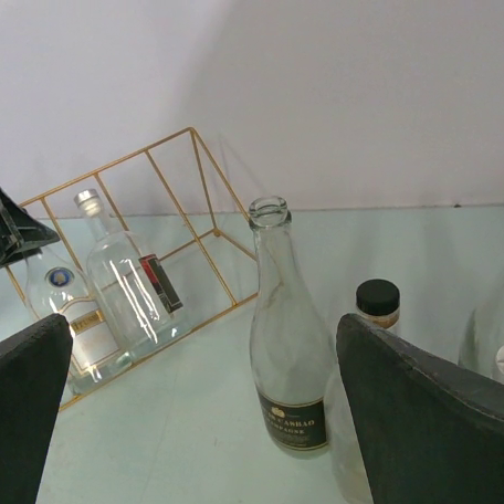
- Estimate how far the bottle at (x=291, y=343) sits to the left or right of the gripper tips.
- Right by 3.1in.
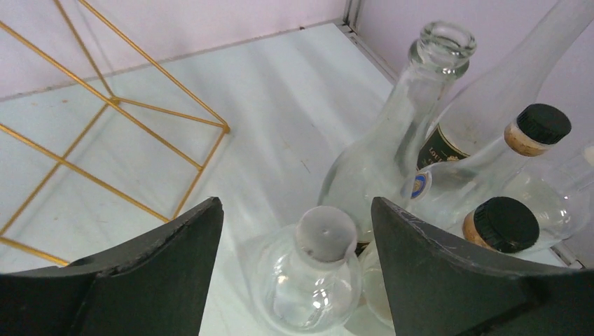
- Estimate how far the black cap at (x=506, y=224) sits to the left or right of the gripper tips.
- Right by 4.2in.
